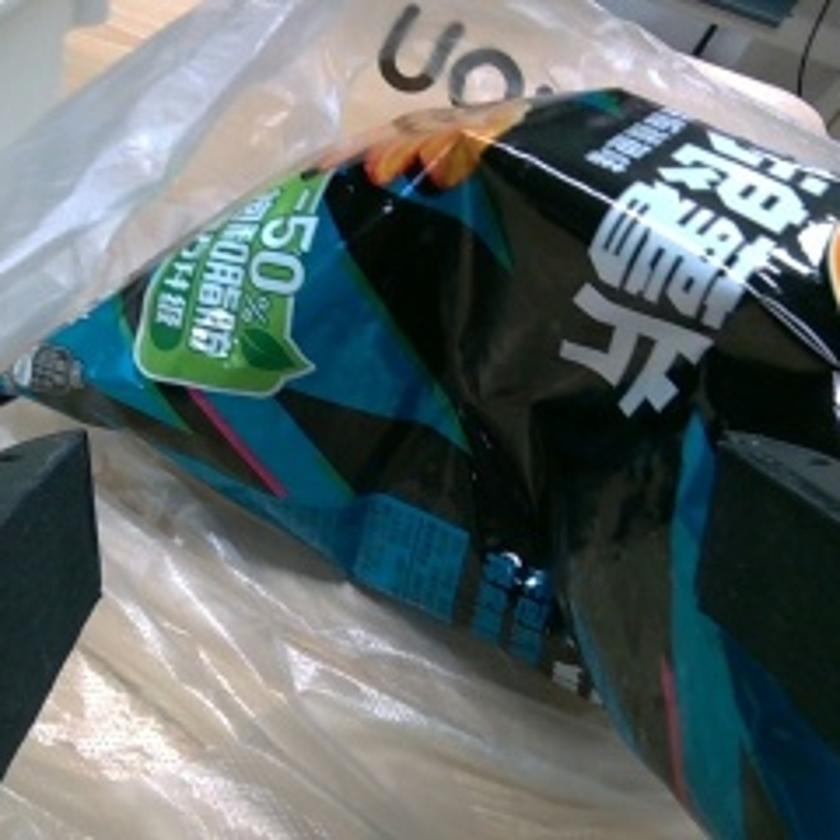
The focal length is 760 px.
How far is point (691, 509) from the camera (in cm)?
11.1
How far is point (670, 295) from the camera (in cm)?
11.3
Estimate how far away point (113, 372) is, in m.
0.157
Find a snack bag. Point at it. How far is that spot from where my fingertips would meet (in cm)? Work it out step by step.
Where the fingertips would meet: pixel (390, 477), depth ≈ 11.2 cm
Snack bag: pixel (449, 355), depth ≈ 15.3 cm
Ahead = object depth - fingertip depth = 15.3 - 11.2 = 4.1 cm
Right of the fingertips ≈ 1.5 cm
Down from the fingertips ≈ -2.2 cm
Straight-line distance = sqrt(ahead^2 + right^2 + down^2) = sqrt(4.1^2 + 1.5^2 + (-2.2)^2) = 4.9 cm
